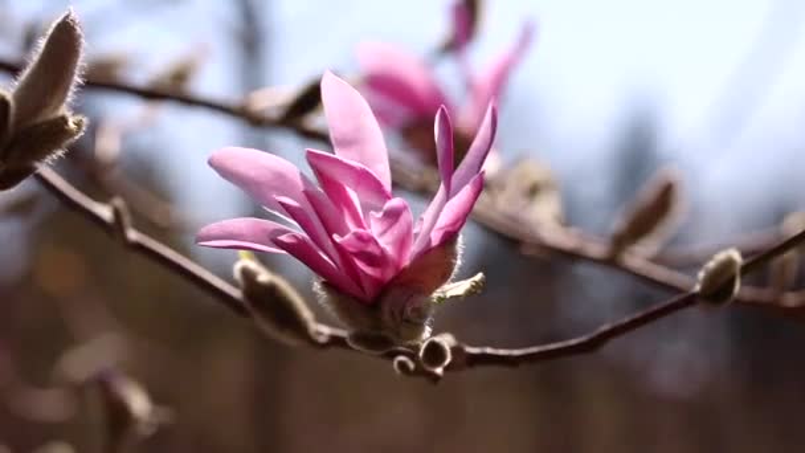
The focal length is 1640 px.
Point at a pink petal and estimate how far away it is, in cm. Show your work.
Location: (354, 127)
Edges: (325, 73), (389, 188)
Size in pixels = sqrt((389 - 325)^2 + (188 - 73)^2) = 132 px
Real size: about 3.1 cm
Depth = focal length * real size / size in pixels = 1640 * 3.1 / 132 = 38.5 cm
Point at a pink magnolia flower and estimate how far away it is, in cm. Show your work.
Location: (354, 203)
Edges: (205, 227), (470, 205)
Size in pixels = sqrt((470 - 205)^2 + (227 - 205)^2) = 266 px
Real size: about 6.1 cm
Depth = focal length * real size / size in pixels = 1640 * 6.1 / 266 = 37.6 cm
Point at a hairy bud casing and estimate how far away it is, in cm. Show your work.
Location: (49, 73)
Edges: (24, 126), (77, 17)
Size in pixels = sqrt((77 - 24)^2 + (126 - 17)^2) = 121 px
Real size: about 2.8 cm
Depth = focal length * real size / size in pixels = 1640 * 2.8 / 121 = 38.0 cm
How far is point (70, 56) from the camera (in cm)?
37.9
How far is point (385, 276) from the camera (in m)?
0.384
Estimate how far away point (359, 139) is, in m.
0.383
